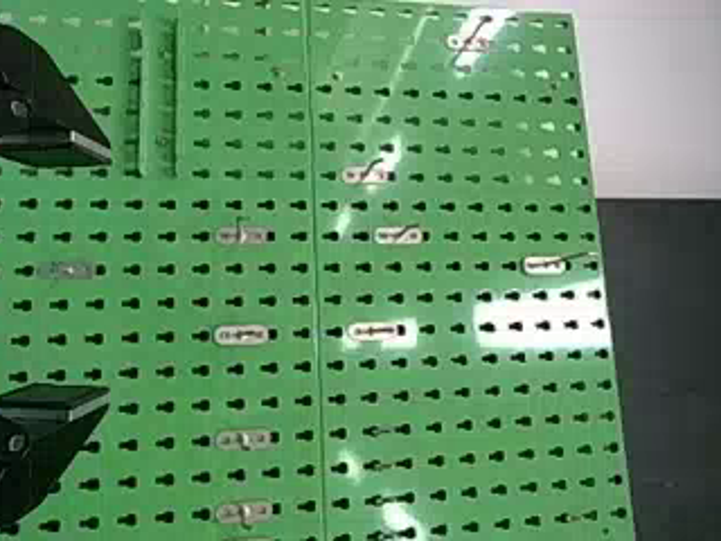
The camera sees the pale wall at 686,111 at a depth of 1.19 m.
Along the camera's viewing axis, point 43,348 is 0.71 m out.
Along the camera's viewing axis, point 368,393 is 0.81 m out.
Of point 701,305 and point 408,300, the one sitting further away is point 701,305.
